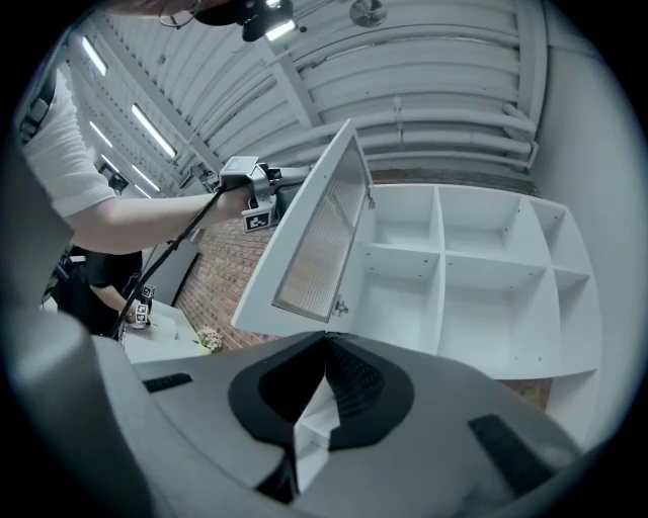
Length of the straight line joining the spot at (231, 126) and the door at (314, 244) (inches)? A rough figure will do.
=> Just about 94 in.
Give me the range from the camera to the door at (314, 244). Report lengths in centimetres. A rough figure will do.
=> Maybe 31 cm.
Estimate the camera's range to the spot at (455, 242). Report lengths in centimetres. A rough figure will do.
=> It's 60 cm away.
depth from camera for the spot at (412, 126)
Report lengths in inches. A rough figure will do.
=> I'd estimate 31 in.
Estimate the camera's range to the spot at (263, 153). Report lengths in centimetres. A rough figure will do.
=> Close to 133 cm.
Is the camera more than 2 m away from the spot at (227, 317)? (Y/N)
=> N.
